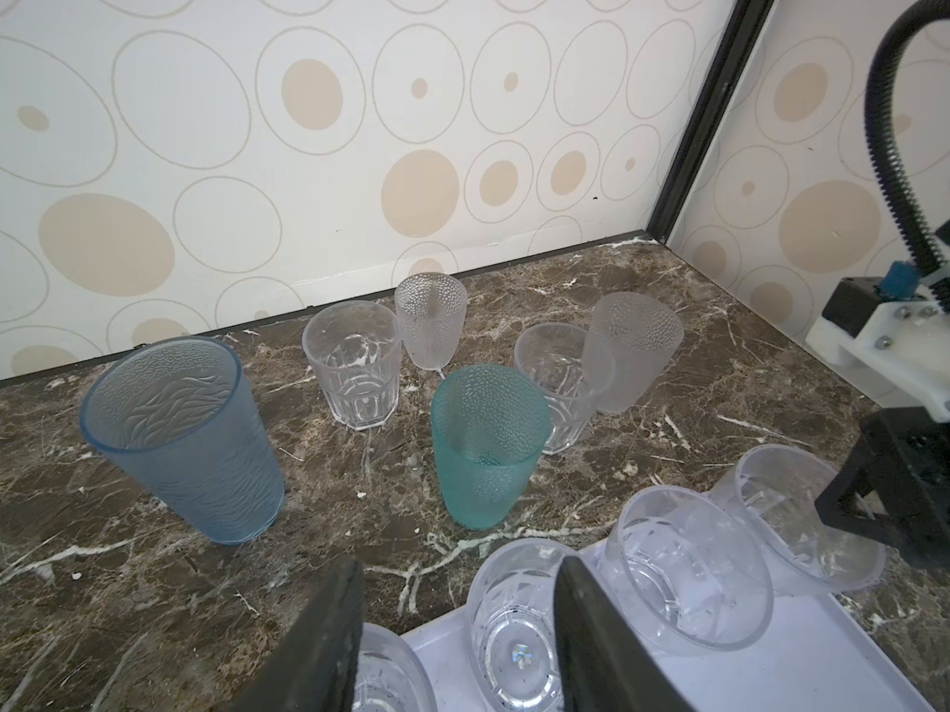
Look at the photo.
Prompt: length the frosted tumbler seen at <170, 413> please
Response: 14.3 centimeters

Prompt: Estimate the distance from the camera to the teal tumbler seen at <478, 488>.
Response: 26.1 centimeters

